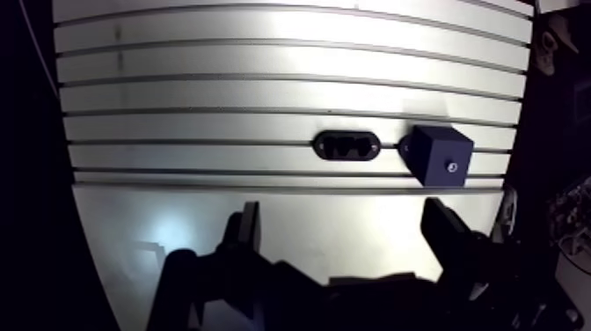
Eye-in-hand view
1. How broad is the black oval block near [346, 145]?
0.045 m
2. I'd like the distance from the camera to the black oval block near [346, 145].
0.492 m
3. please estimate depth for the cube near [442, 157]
0.449 m
